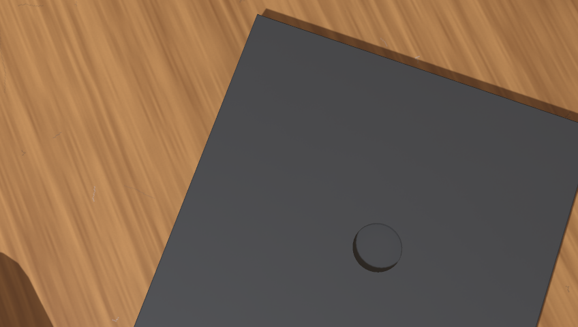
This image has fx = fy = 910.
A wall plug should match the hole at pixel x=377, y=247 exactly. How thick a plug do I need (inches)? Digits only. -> 0.9
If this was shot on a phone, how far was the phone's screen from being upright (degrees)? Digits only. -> 77
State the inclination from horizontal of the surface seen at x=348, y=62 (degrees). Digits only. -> 0
